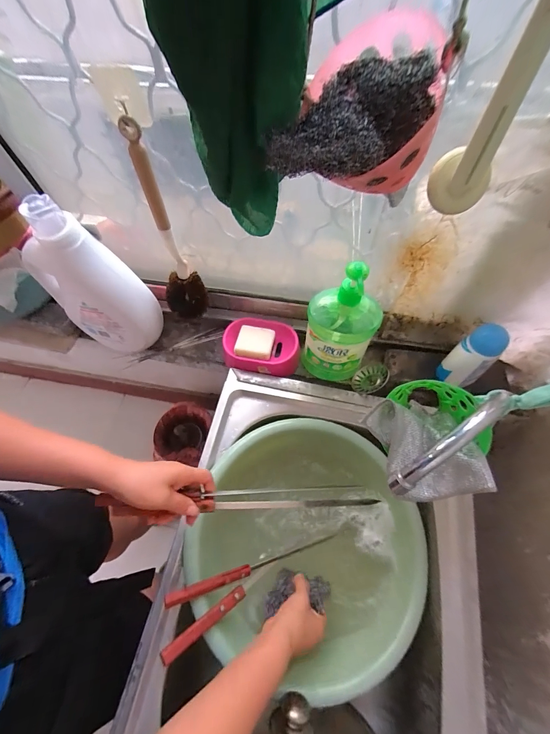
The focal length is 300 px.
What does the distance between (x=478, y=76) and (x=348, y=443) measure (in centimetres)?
56.8

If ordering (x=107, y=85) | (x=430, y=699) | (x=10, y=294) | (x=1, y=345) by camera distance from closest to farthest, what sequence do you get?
(x=107, y=85), (x=430, y=699), (x=10, y=294), (x=1, y=345)

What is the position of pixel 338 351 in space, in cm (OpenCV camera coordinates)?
(11.0, -2.7, 52.3)

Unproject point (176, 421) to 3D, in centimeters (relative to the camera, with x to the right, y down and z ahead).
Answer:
(-36.4, 19.8, 110.8)

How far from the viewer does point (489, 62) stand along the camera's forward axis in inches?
14.90

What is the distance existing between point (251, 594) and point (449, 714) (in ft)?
0.982

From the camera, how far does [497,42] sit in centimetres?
36.6

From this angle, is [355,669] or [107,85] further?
[355,669]

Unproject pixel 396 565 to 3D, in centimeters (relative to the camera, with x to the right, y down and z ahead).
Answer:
(21.1, 34.3, 52.3)

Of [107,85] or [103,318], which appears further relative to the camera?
[103,318]

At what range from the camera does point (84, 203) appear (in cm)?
68.4

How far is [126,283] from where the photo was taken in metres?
0.531

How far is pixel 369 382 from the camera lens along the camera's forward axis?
600mm

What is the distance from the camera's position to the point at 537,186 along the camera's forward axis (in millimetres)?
337

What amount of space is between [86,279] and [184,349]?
23.6 cm

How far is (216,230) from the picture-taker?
69.6 centimetres

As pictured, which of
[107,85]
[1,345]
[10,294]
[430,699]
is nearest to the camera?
[107,85]

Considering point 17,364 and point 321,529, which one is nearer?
point 321,529

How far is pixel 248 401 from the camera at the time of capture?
0.593 m

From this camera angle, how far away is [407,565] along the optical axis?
519mm

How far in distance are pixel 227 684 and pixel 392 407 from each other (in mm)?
366

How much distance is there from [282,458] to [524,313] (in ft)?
1.549

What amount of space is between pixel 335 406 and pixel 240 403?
0.611 feet
